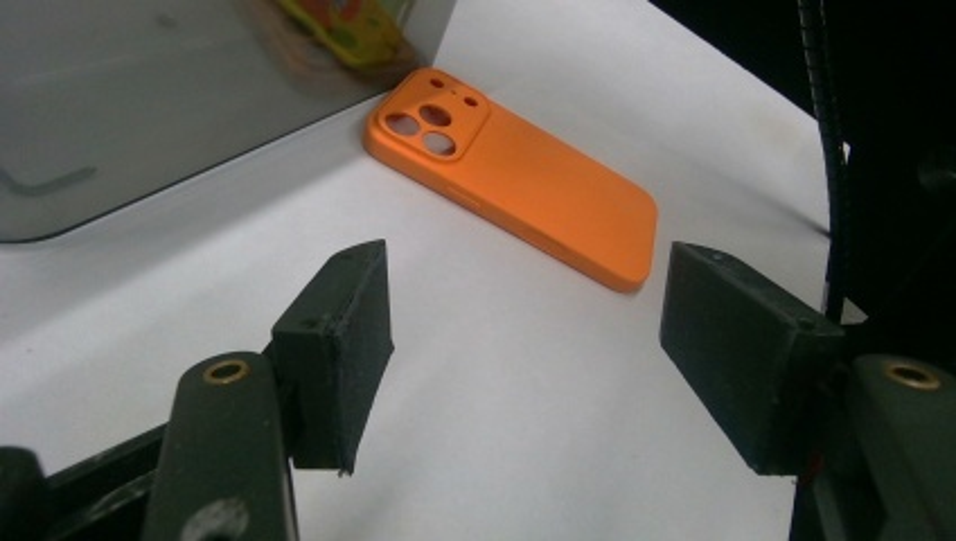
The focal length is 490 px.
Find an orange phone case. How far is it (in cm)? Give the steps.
Pixel: (443, 134)
Endpoints: (385, 101), (653, 249)
Apparent size = √((653 - 385)² + (249 - 101)²) = 306 px
Physical size ≈ 15.1 cm
Distance from the camera = focal length · physical size / apparent size = 490 · 15.1 / 306 = 24.2 cm
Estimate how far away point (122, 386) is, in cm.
13.9
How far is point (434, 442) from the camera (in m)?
0.163
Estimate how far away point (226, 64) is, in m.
0.159
